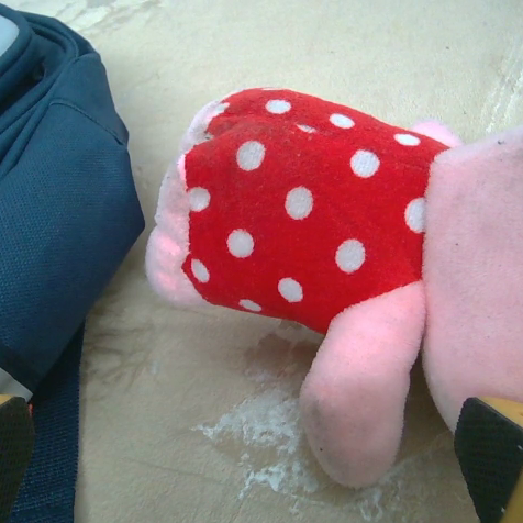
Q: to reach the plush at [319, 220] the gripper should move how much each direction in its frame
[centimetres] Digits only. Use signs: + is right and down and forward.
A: +2.0, -3.1, +3.8
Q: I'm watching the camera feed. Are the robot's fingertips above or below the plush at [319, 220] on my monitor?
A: below
